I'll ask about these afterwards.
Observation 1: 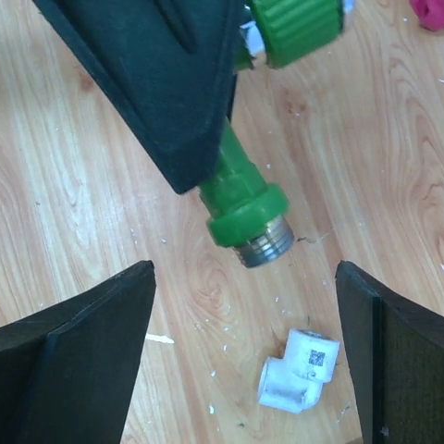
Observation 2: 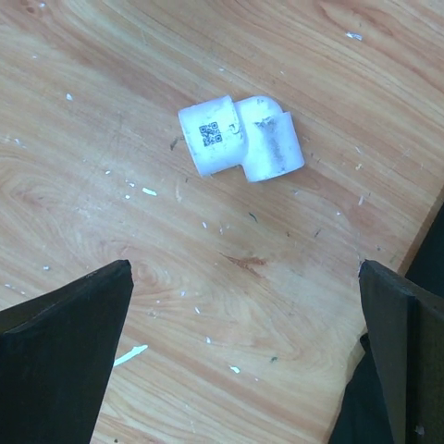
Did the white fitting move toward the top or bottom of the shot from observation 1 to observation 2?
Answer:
top
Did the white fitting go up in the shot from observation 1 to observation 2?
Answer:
yes
